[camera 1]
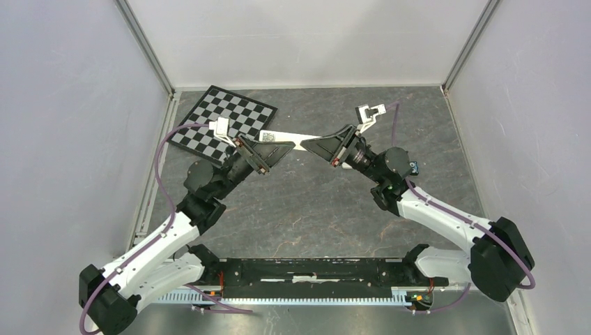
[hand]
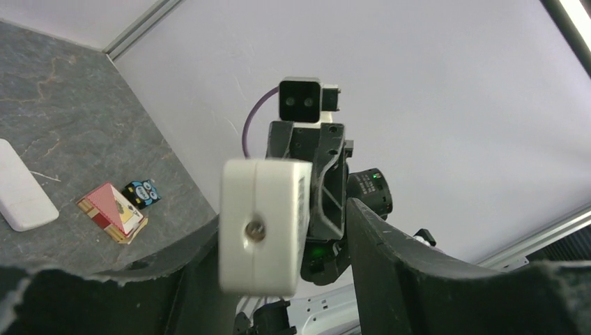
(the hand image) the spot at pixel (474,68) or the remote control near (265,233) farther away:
The spot at pixel (474,68).
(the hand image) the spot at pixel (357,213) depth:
12.4 centimetres.
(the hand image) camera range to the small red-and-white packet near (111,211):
49.3 centimetres.
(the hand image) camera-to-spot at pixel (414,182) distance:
77.3 centimetres.
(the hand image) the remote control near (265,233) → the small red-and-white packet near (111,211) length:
51.5 centimetres.
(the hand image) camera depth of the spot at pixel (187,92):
82.0 centimetres.
